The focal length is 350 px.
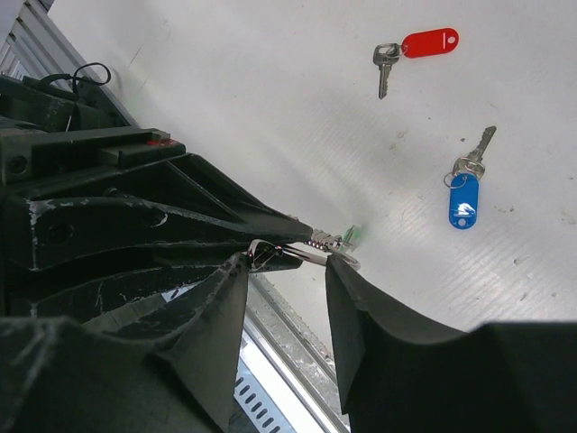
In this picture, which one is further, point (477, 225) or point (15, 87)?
point (15, 87)

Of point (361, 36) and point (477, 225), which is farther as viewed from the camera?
point (361, 36)

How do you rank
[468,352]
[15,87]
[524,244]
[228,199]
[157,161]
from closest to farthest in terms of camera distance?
[468,352], [157,161], [228,199], [524,244], [15,87]

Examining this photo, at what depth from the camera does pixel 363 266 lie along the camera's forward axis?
0.34m

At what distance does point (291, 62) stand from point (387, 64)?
4.04 inches

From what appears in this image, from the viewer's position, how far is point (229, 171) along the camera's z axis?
0.41 metres

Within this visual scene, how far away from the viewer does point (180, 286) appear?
0.521 ft

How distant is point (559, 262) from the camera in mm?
279

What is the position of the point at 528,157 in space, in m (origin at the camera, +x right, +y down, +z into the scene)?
(0.199, -0.051, 0.289)

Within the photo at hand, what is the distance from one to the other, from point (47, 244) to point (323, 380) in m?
0.32

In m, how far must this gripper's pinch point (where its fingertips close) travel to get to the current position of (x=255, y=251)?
0.03

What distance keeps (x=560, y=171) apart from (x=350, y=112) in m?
0.19

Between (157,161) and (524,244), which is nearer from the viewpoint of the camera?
(157,161)

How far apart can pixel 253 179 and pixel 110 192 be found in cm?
26.5

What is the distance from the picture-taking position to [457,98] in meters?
0.31

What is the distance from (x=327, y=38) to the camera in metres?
0.36

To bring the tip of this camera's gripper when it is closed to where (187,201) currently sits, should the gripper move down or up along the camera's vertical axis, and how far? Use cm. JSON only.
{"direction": "up", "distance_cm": 2.6}

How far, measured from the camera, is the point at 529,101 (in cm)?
28.9

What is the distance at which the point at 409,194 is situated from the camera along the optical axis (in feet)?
1.07

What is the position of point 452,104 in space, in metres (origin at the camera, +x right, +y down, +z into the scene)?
(0.146, -0.103, 0.313)

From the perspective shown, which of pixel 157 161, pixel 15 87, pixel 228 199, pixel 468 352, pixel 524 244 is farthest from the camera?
pixel 15 87

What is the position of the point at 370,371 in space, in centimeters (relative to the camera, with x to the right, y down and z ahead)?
(1.6, 3.0, 7.0)

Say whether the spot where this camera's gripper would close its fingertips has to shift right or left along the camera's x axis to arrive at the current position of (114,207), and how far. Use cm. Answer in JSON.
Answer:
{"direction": "left", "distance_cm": 5.9}

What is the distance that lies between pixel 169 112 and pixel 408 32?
292 mm

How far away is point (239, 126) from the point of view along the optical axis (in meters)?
0.40

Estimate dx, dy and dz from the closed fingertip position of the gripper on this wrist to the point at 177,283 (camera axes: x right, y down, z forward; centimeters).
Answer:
(-4.9, 1.1, 0.7)

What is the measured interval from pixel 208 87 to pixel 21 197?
353mm
